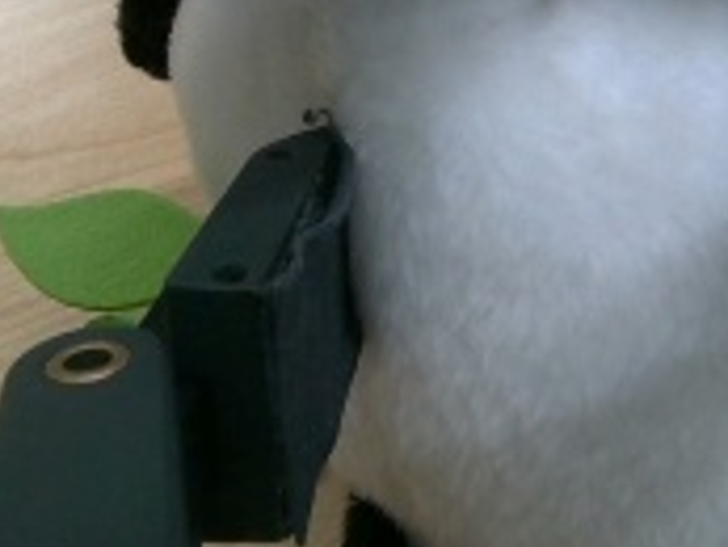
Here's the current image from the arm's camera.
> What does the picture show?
A close-up of a dark gripper finger against a fuzzy white plush object with black parts, with a green leaf shape on a light wooden surface behind.
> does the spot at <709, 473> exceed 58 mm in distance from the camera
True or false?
True.
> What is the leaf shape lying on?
A light wooden surface
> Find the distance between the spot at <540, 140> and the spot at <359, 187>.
18 mm or so.
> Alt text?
Dark gripper against white plush fur
